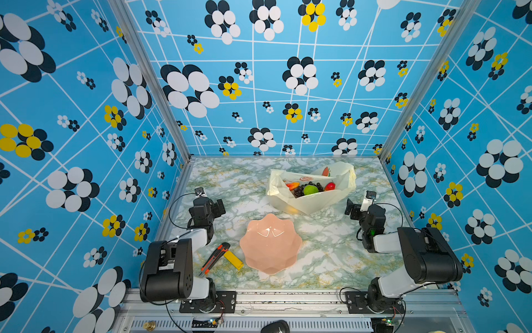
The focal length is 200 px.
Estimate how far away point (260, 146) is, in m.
1.224
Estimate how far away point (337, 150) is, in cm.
123.7
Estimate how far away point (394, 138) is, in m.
1.121
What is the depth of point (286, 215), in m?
0.981
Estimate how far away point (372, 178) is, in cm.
112.8
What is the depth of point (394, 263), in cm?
84.5
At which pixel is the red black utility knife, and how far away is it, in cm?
(223, 247), 87.4 cm
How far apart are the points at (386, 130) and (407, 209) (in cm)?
43.7
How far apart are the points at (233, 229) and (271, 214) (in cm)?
19.4
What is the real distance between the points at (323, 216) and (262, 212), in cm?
29.4
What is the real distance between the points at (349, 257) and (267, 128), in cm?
74.7
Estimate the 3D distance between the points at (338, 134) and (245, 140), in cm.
53.7
